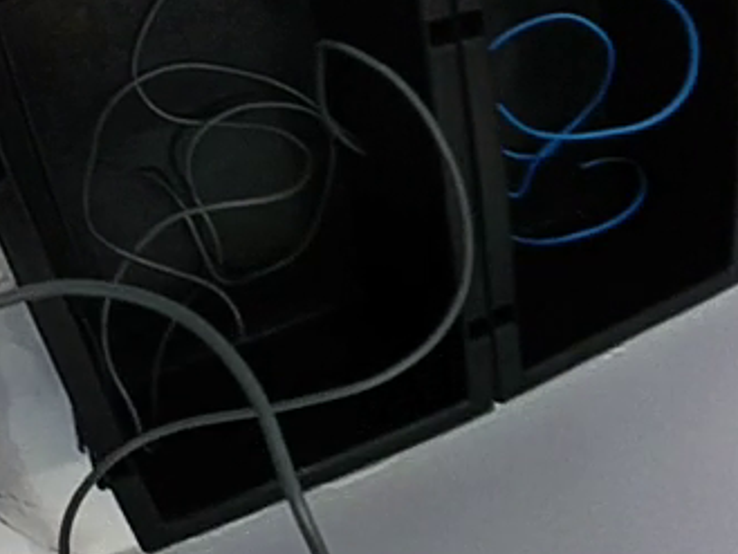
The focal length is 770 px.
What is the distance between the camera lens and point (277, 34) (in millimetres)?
244

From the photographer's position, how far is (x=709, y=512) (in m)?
0.341

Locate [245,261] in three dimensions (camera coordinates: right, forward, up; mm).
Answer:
(-44, 274, 6)

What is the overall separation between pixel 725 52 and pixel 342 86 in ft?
0.434

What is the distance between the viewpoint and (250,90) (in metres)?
0.249

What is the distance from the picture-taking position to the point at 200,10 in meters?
0.231

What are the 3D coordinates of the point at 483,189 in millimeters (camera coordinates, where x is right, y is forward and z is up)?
(31, 209, 24)

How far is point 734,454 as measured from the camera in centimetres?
36.8

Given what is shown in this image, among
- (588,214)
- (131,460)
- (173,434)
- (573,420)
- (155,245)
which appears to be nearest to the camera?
(131,460)

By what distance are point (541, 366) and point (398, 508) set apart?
160mm

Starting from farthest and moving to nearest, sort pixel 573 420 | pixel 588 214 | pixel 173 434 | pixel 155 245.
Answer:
pixel 573 420
pixel 588 214
pixel 155 245
pixel 173 434

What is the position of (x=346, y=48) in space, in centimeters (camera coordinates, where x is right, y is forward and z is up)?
(-0.7, 22.8, 6.9)

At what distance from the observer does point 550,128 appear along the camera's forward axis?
30.7cm

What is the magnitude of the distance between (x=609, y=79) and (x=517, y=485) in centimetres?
20.3

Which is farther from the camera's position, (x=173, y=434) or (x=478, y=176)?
(x=173, y=434)

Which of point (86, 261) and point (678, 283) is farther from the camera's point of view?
point (678, 283)

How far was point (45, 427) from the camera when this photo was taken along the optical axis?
0.880 ft

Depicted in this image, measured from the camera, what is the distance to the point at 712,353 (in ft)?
1.433

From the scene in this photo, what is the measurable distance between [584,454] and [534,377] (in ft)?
0.531

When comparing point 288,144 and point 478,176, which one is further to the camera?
point 288,144

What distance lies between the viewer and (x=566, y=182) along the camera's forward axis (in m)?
0.321

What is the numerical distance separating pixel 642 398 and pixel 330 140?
0.835 ft

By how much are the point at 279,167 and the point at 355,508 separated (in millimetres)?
196
